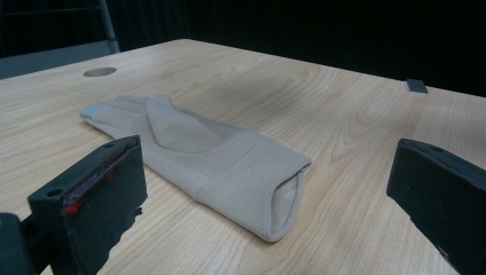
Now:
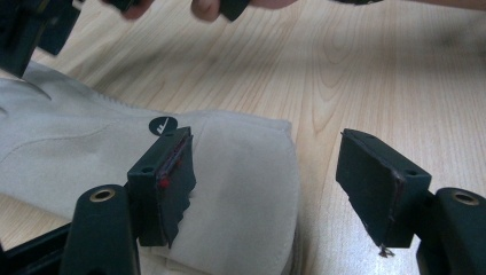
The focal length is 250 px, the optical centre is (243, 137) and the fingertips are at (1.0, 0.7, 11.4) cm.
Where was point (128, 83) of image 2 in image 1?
[206, 105]
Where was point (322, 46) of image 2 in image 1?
[355, 112]
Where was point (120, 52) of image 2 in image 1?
[206, 88]
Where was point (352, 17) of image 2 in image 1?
[387, 100]
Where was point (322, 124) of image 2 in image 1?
[339, 157]
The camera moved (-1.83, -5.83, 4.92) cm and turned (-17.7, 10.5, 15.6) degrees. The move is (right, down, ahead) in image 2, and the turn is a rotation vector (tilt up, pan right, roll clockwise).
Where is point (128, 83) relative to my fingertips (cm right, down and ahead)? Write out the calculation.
Match in image 1: (206, 105)
Lens distortion: small
With the camera's turn undone = (206, 105) rotated by (17.7, -10.5, -15.6) degrees = (132, 37)
Parallax in y = 37 - 83 = -46 px
Pixels from centre = 37 - 137 = -100 px
Depth = (focal length * move down - pixels from centre * move ahead) / parallax = (250 * (-5.83) - (-100) * 4.92) / (-46) = (-1457.5 - (-492)) / (-46) = -965.5 / (-46) = 21.0 cm
Right of the camera = (x - centre x) * depth / focal length = (128 - 243) * 21.0 / 250 = -9.7 cm
Down from the camera = (y - centre y) * depth / focal length = (83 - 137) * 21.0 / 250 = -4.5 cm
From the fingertips = (right, down, depth) - fingertips = (-9.7, -4.5, 21.0) - (1.0, 0.7, 11.4) = (-10.7, -5.2, 9.6) cm
Between the fingers? no
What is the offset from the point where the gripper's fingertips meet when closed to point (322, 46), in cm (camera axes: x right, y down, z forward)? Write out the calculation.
Match in image 1: (355, 112)
Lens distortion: small
With the camera's turn undone = (355, 112) rotated by (17.7, -10.5, -15.6) degrees = (290, 8)
Parallax in y = 8 - 46 = -38 px
Pixels from centre = 8 - 137 = -129 px
Depth = (focal length * move down - pixels from centre * move ahead) / parallax = (250 * (-5.83) - (-129) * 4.92) / (-38) = (-1457.5 - (-634.68)) / (-38) = -822.82 / (-38) = 21.7 cm
Right of the camera ≈ 7.0 cm
Down from the camera ≈ -8.0 cm
From the fingertips = (right, down, depth) - fingertips = (7.0, -8.0, 21.7) - (1.0, 0.7, 11.4) = (6.0, -8.7, 10.3) cm
Between the fingers? no
